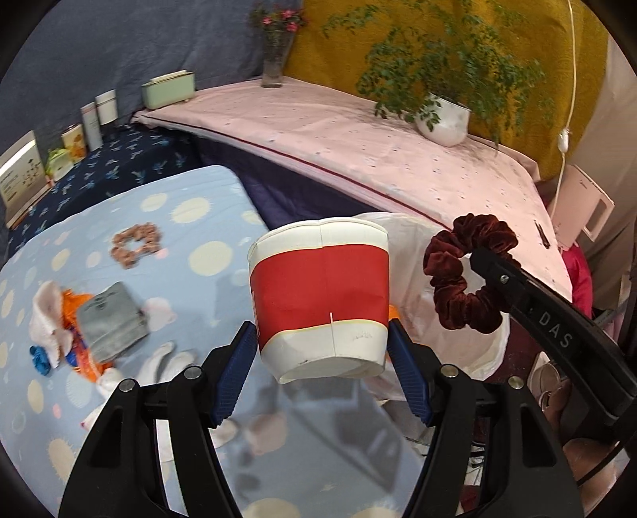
More than 50 centimetres between the camera and the surface at (199,193)? Yes or no? Answer: no
More than 130 centimetres between the camera and the surface at (468,152)? Yes or no? Answer: no
More than 7 centimetres between the camera and the surface at (163,367)? Yes or no? Answer: yes
More than 100 centimetres between the camera and the surface at (444,147)? Yes or no? Answer: no
More than 50 centimetres between the camera and the surface at (207,224)? Yes or no? Answer: no
More than 4.6 centimetres between the camera and the surface at (380,314)? Yes or no? Answer: yes
